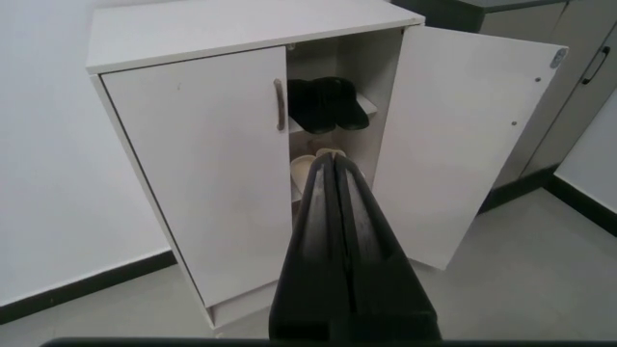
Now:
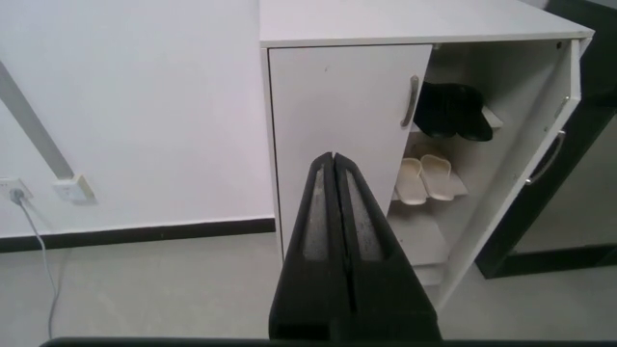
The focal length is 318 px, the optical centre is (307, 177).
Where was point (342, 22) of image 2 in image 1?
[186, 34]
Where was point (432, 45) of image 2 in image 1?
[285, 46]
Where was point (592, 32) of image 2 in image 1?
[423, 18]
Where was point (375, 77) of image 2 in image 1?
[234, 87]
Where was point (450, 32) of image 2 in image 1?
[299, 31]
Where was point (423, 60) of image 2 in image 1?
[280, 62]
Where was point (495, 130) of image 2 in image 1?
[371, 116]
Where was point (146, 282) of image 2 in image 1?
out of view
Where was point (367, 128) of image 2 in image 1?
[243, 139]
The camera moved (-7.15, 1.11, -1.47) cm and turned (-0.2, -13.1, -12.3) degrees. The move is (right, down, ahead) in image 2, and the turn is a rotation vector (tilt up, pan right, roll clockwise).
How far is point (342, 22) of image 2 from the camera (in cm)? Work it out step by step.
Match in image 1: (186, 34)
Lens distortion: small
Without the rotation = (186, 34) rotated by (0.2, 13.1, 12.3) degrees = (294, 25)
Disparity in x = 294 - 342 = -48 px
Pixels from centre = 294 - 307 = -13 px
Depth = (focal length * move right - pixels from centre * move ahead) / disparity = (318 * (-7.15) - (-13) * (-1.47)) / (-48) = (-2273.7 - 19.11) / (-48) = -2292.81 / (-48) = 47.8 cm
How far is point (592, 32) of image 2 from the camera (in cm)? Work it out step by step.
Match in image 1: (423, 18)
Lens distortion: small
Without the rotation = (423, 18) rotated by (0.2, 13.1, 12.3) degrees = (552, 36)
Disparity in x = 552 - 592 = -40 px
Pixels from centre = 552 - 307 = 245 px
Depth = (focal length * move right - pixels from centre * move ahead) / disparity = (318 * (-7.15) - 245 * (-1.47)) / (-40) = (-2273.7 - (-360.15)) / (-40) = -1913.55 / (-40) = 47.8 cm
